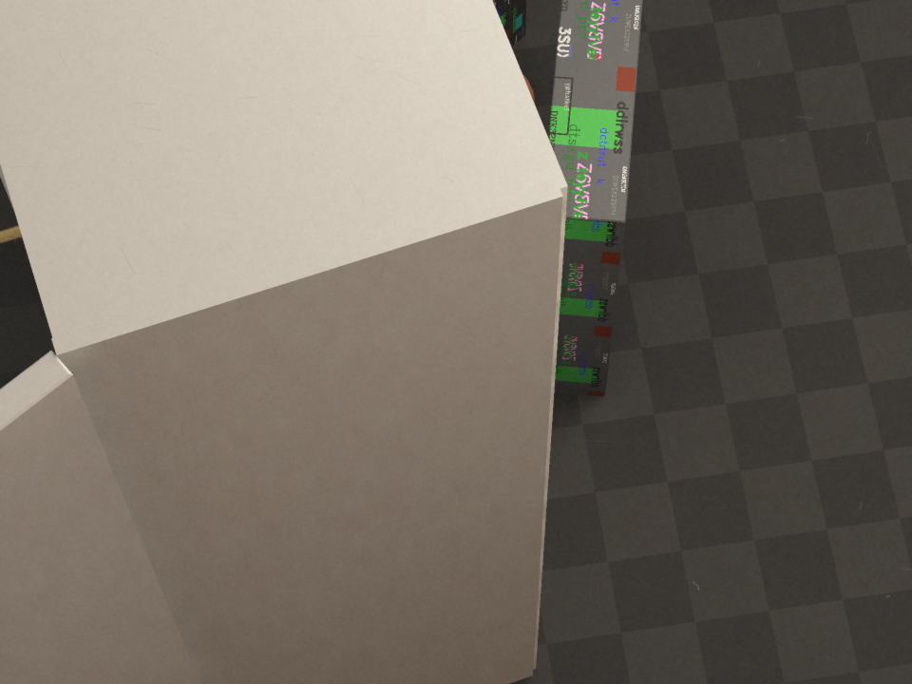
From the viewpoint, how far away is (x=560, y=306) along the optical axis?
61.60 inches

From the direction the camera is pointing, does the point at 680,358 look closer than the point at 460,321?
No

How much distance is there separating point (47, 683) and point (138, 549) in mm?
99

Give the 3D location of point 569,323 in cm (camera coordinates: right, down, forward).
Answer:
(7.5, -1.2, 158.8)

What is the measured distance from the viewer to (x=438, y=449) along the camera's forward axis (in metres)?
1.175

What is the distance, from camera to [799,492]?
65.74 inches

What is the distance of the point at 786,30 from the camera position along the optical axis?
181.7 cm

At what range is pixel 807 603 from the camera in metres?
1.638

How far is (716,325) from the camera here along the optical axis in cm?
172.1

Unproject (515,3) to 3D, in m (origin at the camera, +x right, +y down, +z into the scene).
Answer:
(0.043, -0.248, 1.760)

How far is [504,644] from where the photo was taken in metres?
1.528

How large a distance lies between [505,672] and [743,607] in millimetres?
174

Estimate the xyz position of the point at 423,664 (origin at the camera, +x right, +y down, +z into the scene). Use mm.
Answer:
(-21, 202, 1507)

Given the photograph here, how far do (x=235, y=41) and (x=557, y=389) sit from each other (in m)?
0.736

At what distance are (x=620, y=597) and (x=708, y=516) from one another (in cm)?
8.5

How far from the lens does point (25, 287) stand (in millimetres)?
1740

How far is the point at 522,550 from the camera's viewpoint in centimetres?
136.5

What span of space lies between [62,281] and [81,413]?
5.6 cm

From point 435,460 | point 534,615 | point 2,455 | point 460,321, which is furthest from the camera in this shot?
point 534,615

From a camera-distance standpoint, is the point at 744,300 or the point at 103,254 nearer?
the point at 103,254

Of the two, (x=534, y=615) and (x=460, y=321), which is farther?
(x=534, y=615)

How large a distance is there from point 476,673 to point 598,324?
242mm

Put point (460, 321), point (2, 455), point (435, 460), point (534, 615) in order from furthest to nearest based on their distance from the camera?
point (534, 615), point (435, 460), point (460, 321), point (2, 455)
